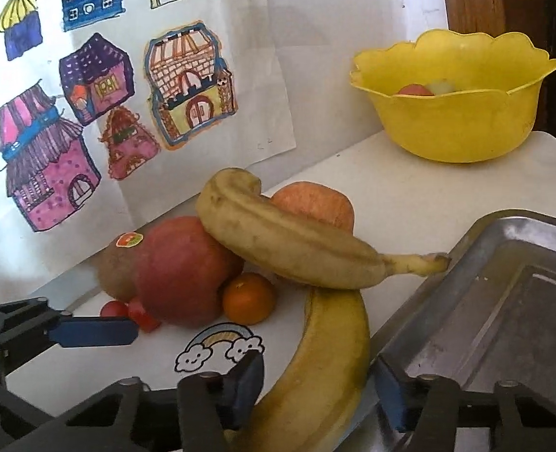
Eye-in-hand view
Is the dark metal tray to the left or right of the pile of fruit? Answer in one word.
Right
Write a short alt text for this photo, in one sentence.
A robot gripper reaches toward a pile of fruit on a pale table beside a dark tray.
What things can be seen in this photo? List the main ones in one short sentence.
Two bananas, several round fruits, a yellow bowl, a dark metal tray, pictures of colorful buildings, a cloud-and-rainbow drawing and a black gripper are in view.
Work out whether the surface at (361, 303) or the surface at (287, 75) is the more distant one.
surface at (287, 75)
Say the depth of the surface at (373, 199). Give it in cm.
31.5
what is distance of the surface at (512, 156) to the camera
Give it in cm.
32.2
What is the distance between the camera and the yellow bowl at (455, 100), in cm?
25.6
